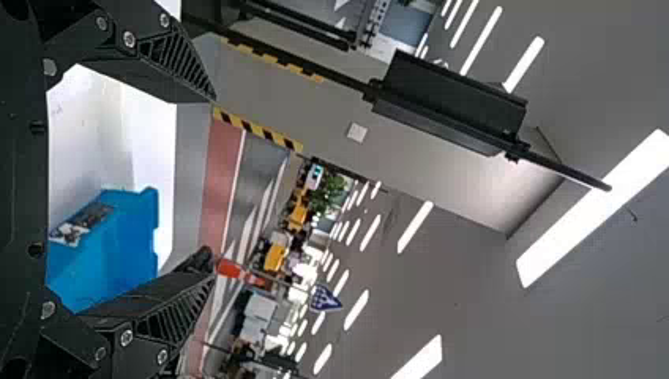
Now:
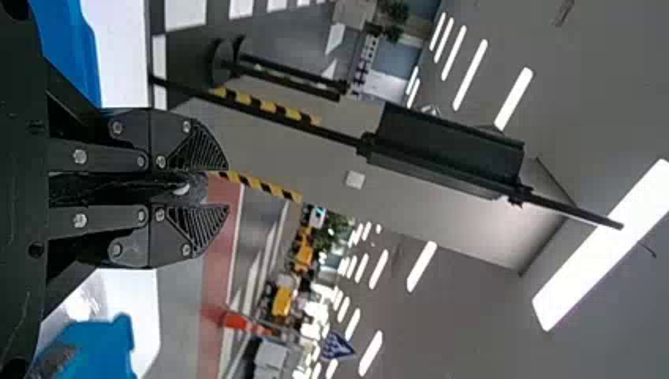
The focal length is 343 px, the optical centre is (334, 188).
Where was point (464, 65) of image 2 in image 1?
[475, 33]
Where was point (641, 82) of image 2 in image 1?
[651, 53]
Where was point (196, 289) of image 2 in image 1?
[193, 234]
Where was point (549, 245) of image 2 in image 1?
[539, 210]
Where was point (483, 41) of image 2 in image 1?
[496, 10]
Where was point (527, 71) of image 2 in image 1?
[539, 40]
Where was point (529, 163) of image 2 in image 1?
[529, 131]
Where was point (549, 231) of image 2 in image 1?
[541, 196]
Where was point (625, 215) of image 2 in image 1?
[615, 182]
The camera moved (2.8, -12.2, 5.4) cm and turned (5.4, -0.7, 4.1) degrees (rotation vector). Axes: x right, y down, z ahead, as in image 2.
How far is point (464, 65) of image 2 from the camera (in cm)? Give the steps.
In image 1: (475, 33)
Lens distortion: small
With the camera's turn undone = (475, 33) rotated by (-5.4, 0.7, -4.1) degrees = (464, 60)
Parallax in y = 60 − 65 = -5 px, too small to triangulate
Depth ≈ 663.2 cm
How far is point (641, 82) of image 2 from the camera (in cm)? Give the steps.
In image 1: (651, 53)
Lens distortion: small
With the camera's turn undone = (651, 53) rotated by (-5.4, 0.7, -4.1) degrees = (638, 66)
Parallax in y = 66 − 82 = -16 px
Pixels from centre = 66 − 188 = -122 px
Depth = (focal length × move down − pixels from centre × move ahead) / parallax = (343 × (-12.2) − (-122) × 5.4) / (-16) = (-4184.6 − (-658.8)) / (-16) = -3525.8 / (-16) = 220.4 cm
